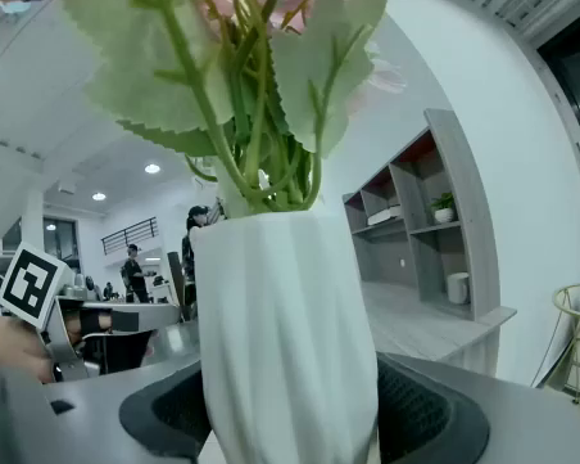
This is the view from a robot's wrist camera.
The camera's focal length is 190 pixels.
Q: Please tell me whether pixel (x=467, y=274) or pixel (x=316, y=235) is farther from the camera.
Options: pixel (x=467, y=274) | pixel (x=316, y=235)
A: pixel (x=467, y=274)
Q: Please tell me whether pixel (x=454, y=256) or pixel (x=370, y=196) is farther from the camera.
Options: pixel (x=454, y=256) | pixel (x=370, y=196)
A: pixel (x=370, y=196)
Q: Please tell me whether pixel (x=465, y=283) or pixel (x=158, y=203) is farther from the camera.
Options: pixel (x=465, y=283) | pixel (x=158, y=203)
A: pixel (x=158, y=203)
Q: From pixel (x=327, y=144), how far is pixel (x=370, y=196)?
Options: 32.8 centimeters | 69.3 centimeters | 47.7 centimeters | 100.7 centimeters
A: 100.7 centimeters
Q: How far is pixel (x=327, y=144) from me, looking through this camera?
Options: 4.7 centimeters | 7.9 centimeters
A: 7.9 centimeters
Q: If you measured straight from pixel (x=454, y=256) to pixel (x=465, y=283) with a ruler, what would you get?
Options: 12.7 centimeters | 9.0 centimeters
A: 12.7 centimeters
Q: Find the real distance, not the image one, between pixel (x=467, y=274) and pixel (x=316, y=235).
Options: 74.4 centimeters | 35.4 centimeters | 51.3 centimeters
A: 74.4 centimeters
